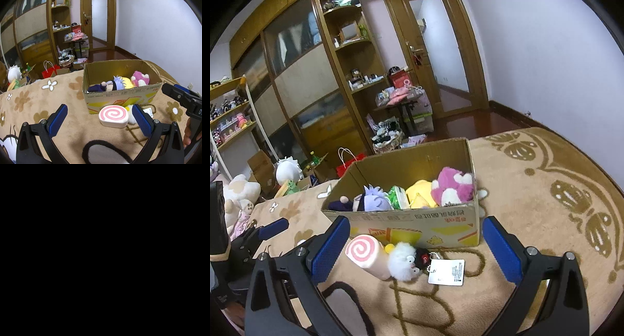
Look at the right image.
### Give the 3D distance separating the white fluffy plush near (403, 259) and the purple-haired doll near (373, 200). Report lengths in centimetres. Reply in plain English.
A string stretched from the white fluffy plush near (403, 259) to the purple-haired doll near (373, 200) would measure 9.7 cm.

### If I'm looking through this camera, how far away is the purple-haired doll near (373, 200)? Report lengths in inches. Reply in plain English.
The distance between the lens and the purple-haired doll near (373, 200) is 9.1 in.

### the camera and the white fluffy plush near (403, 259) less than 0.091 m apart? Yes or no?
no

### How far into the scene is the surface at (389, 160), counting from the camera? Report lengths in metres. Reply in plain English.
From the viewpoint of this photo, the surface at (389, 160) is 0.319 m away.

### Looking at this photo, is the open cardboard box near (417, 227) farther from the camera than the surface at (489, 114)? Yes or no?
no

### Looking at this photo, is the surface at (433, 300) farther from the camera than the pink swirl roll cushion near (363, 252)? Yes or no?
no

